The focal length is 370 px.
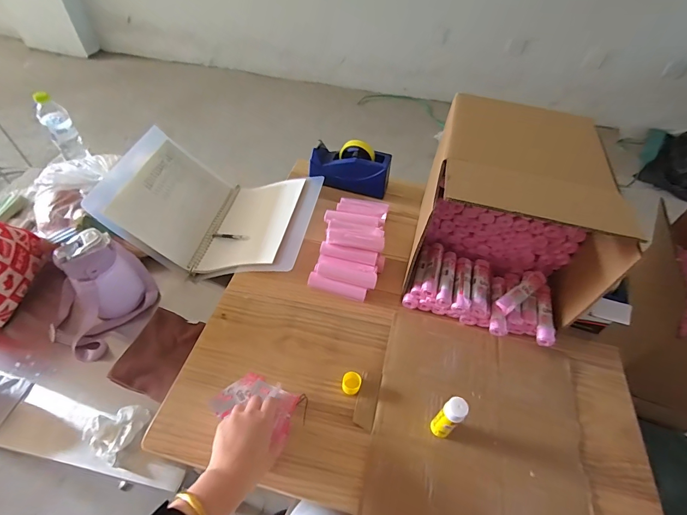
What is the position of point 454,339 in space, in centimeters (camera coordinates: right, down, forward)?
(21.2, 15.6, 69.8)

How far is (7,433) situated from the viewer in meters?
0.63

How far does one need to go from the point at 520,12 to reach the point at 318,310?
204.8cm

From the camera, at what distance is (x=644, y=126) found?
81.64 inches

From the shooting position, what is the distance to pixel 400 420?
1.948 feet

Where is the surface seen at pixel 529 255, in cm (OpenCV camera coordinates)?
(36.5, -0.4, 71.8)

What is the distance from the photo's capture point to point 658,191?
1891 millimetres

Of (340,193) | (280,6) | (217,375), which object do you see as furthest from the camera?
(280,6)

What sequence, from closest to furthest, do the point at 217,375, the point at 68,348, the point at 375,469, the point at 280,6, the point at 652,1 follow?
1. the point at 375,469
2. the point at 217,375
3. the point at 68,348
4. the point at 652,1
5. the point at 280,6

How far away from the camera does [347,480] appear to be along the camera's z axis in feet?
1.77

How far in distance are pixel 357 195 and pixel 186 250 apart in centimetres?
43.7

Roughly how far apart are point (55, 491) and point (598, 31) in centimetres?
280.8

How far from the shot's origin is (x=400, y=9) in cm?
206.1

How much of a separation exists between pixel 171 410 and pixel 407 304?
453mm

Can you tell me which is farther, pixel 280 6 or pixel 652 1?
pixel 280 6

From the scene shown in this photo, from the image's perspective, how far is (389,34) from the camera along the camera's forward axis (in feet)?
7.04

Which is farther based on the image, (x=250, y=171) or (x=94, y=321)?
(x=250, y=171)

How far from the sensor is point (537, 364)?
0.67m

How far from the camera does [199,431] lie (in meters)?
0.57

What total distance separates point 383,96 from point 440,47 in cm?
40.8

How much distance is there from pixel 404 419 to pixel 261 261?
0.40 meters

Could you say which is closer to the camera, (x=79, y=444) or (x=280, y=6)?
(x=79, y=444)

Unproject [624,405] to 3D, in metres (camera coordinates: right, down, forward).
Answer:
(0.486, 0.255, 0.631)
